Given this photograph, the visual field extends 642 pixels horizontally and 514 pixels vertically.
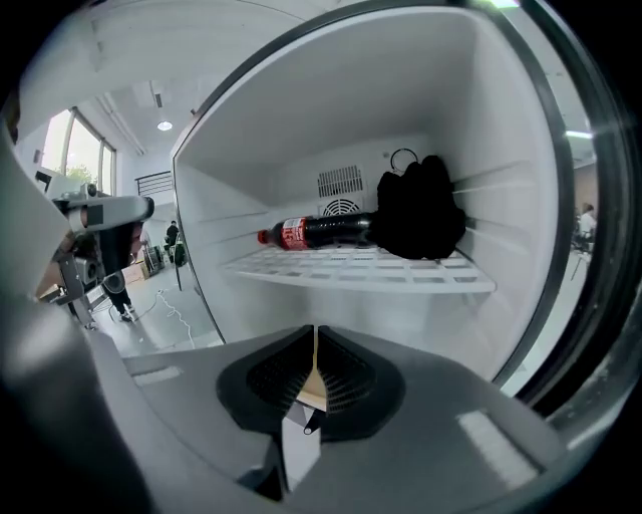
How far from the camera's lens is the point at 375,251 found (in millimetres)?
203

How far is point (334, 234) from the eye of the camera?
23.5cm

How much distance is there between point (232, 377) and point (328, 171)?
313 mm

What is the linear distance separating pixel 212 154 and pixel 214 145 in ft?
0.092

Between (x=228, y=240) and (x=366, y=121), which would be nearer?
(x=366, y=121)

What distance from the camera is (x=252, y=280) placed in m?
0.302

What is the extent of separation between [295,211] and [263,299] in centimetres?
21.5

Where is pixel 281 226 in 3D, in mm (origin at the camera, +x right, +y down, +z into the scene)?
(-70, -46, 270)

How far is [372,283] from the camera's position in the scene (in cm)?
12.2

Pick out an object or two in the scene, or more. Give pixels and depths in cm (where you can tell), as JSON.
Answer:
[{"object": "cola bottle", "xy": [316, 231], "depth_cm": 24.3}, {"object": "white wire shelf", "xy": [351, 269]}]

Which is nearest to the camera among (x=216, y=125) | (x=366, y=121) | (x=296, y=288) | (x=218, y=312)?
(x=216, y=125)

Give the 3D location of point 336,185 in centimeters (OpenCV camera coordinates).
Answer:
(3.3, -12.8, 27.7)

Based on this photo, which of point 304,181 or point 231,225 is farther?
point 304,181

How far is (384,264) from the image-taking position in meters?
0.161

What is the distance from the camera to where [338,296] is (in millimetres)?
351

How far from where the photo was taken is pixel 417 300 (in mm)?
262

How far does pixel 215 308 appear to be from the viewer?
234 millimetres

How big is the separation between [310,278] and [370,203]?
0.181 metres
